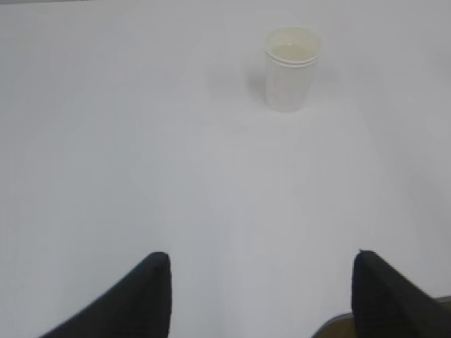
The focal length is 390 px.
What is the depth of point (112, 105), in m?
0.49
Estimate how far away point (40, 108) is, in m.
0.47
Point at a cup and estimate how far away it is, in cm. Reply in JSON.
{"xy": [292, 47], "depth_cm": 47.7}
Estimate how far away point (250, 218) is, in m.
0.40
